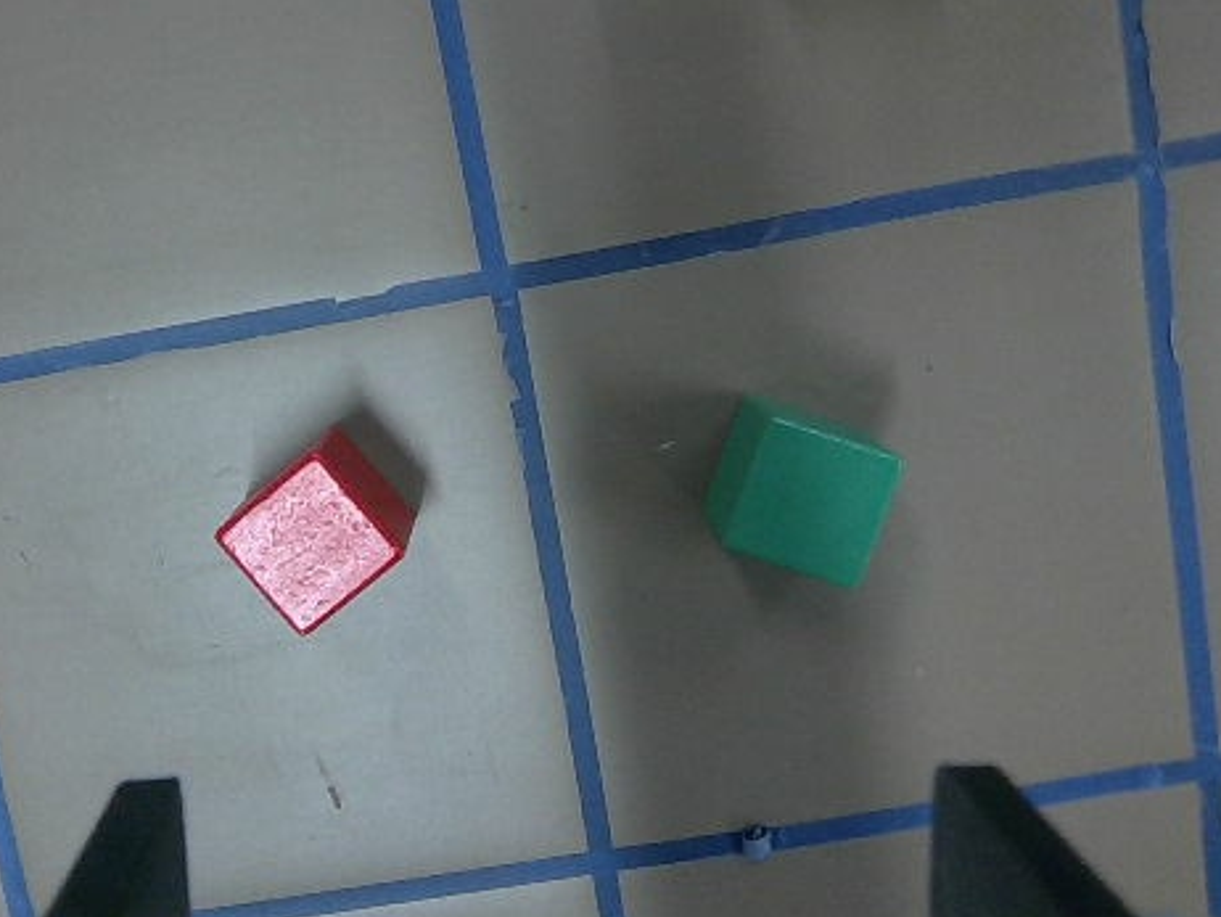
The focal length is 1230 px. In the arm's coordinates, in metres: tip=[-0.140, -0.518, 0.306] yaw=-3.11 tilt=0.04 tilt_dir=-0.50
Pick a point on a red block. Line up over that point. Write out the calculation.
Red block: at (326, 527)
Spot straight below the gripper: (519, 433)
Gap right in the image ≈ -0.067 m
Gap up in the image ≈ -0.024 m
Image right, in the arm's axes = (cos(yaw), sin(yaw)) = (cos(-3.11), sin(-3.11)) = (-1.000, -0.032)
Image up, in the arm's axes = (-sin(yaw), cos(yaw)) = (0.032, -1.000)
Move = gap right × image right + gap up × image up = -0.067 × (-1.000, -0.032) + (-0.024) × (0.032, -1.000) = (0.066, 0.026) m
Goal = tip + move = (-0.140, -0.518) + (0.066, 0.026) = (-0.074, -0.492) m
Length of the move = √(0.066² + 0.026²) = 0.071 m
Lined up already (within 0.02 m)? 0.071 ≥ 0.02, so no
